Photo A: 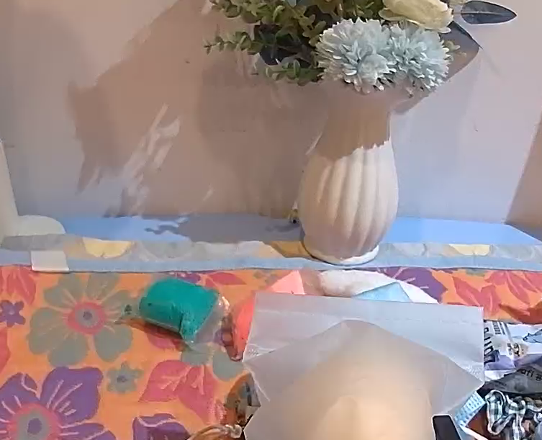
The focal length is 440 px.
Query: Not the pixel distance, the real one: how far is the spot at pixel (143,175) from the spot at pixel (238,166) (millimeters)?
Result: 105
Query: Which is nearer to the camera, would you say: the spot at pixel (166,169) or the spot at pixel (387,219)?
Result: spot at pixel (387,219)
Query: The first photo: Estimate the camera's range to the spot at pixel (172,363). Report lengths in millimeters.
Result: 282
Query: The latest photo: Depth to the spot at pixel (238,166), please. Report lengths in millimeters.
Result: 479
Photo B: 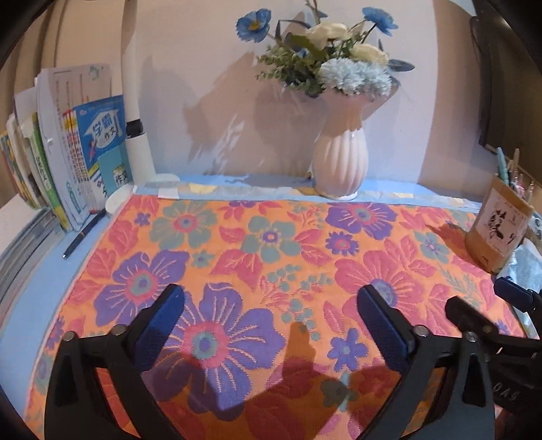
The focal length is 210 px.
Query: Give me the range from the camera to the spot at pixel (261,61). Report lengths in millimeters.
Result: 268
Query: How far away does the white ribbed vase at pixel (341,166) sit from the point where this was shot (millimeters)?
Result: 278
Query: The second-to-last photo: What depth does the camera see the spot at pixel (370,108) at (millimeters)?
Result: 346
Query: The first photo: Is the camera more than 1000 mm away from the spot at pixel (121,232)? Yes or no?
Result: No.
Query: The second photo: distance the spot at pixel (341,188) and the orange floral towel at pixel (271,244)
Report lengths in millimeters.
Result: 151
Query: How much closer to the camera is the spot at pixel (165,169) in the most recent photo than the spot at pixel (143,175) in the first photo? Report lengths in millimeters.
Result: 65
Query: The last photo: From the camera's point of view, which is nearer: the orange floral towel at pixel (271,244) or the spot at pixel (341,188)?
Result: orange floral towel at pixel (271,244)
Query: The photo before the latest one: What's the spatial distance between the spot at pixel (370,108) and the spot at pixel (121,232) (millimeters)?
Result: 275
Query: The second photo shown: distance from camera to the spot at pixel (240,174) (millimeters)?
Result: 414
